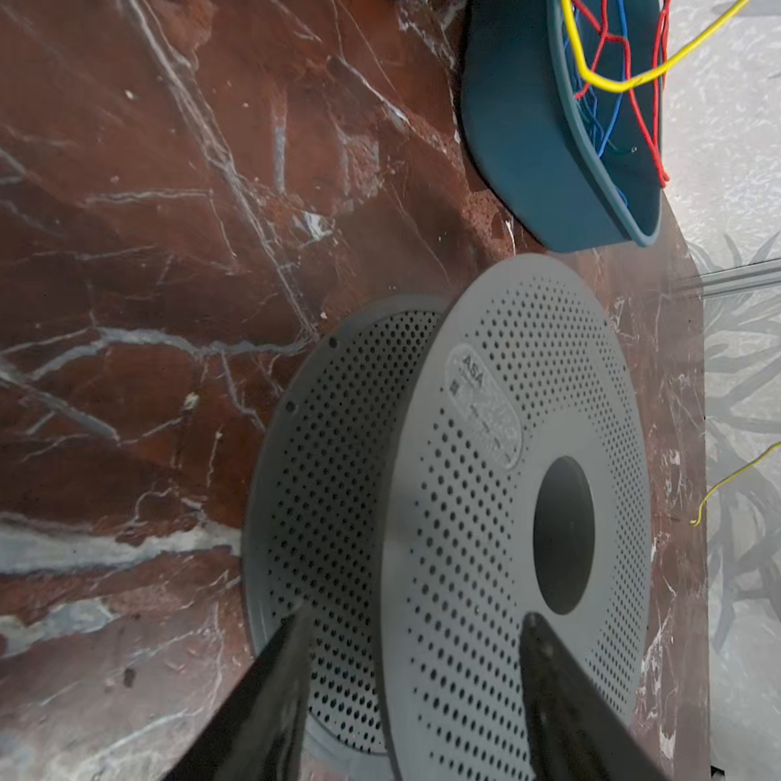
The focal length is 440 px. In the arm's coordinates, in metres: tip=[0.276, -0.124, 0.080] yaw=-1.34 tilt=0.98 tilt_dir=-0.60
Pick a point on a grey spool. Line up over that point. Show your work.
Grey spool: at (310, 535)
Going straight down, the gripper lands at: (393, 635)
Offset right in the image ≈ 0.018 m (measured in the arm's xy plane; from this camera angle, the point appears left of the landing spot)
Offset up in the image ≈ 0.011 m
Image right, in the arm's axes = (cos(yaw), sin(yaw)) = (cos(-1.34), sin(-1.34)) = (0.229, -0.973)
Image up, in the arm's axes = (-sin(yaw), cos(yaw)) = (0.973, 0.229)
Move = offset right × image right + offset up × image up = 0.018 × (0.229, -0.973) + 0.011 × (0.973, 0.229) = (0.015, -0.015) m
Goal = tip + move = (0.276, -0.124) + (0.015, -0.015) = (0.291, -0.139) m
Length of the move = √(0.015² + (-0.015)²) = 0.021 m
Already lined up (within 0.02 m)? 0.021 ≥ 0.02, so no
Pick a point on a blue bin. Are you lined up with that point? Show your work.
Blue bin: at (584, 199)
Going straight down, the gripper lands at: (393, 635)
Offset right in the image ≈ 0.157 m
Offset up in the image ≈ 0.167 m
Image right, in the arm's axes = (cos(yaw), sin(yaw)) = (cos(-1.34), sin(-1.34)) = (0.229, -0.973)
Image up, in the arm's axes = (-sin(yaw), cos(yaw)) = (0.973, 0.229)
Move = offset right × image right + offset up × image up = 0.157 × (0.229, -0.973) + 0.167 × (0.973, 0.229) = (0.198, -0.115) m
Goal = tip + move = (0.276, -0.124) + (0.198, -0.115) = (0.474, -0.239) m
Length of the move = √(0.198² + (-0.115)²) = 0.229 m
Lined up (within 0.02 m)? 0.229 ≥ 0.02, so no
